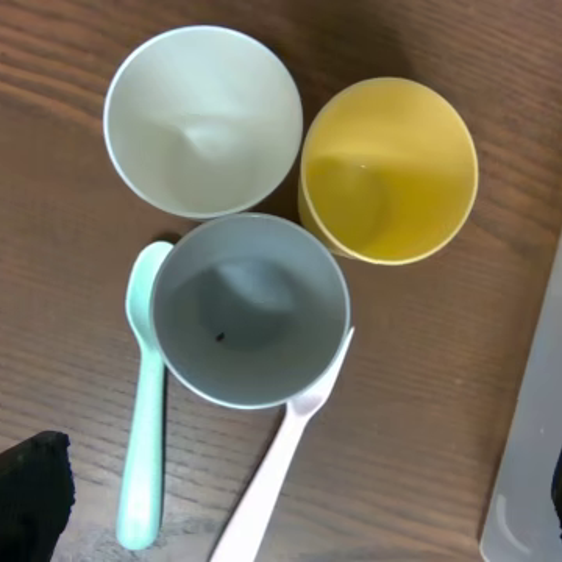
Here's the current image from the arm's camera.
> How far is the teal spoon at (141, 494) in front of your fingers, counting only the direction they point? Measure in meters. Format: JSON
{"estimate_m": 0.116}
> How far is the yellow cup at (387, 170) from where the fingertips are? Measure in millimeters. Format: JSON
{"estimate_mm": 217}
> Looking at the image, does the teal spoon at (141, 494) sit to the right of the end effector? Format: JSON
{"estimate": false}
